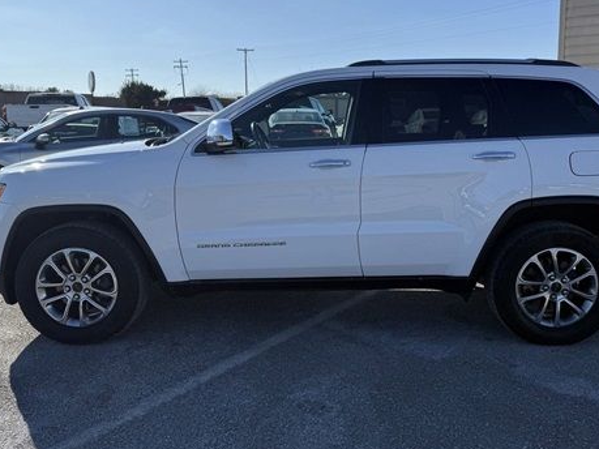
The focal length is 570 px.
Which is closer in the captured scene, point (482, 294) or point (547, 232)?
point (547, 232)

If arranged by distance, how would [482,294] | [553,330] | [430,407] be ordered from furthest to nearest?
[482,294] > [553,330] > [430,407]

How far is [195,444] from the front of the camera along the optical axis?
2876 mm

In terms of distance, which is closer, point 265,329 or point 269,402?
point 269,402

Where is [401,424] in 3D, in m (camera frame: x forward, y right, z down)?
(2.97, 0.53, 1.03)

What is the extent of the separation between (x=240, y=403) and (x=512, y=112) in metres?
2.52

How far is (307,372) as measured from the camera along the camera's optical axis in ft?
11.7

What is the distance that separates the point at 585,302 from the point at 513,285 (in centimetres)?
51

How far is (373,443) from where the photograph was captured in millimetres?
2824

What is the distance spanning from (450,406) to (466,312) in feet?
4.80

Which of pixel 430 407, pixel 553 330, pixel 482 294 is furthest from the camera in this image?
pixel 482 294

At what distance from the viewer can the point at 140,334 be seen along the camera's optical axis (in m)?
4.17

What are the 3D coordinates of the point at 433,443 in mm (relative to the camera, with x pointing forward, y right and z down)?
(2819, 661, 1069)

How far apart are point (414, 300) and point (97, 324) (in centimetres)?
247

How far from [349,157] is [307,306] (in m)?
1.51

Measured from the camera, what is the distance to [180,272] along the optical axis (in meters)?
3.85

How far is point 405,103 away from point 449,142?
1.32 feet

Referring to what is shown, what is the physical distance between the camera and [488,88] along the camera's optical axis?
12.4ft

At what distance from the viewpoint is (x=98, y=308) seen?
3.97 m

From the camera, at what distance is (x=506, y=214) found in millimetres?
3649

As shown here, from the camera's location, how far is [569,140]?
3.63 m

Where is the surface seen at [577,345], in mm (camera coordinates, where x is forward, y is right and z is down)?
(3831, 1886, 817)

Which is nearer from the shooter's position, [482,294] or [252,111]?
[252,111]
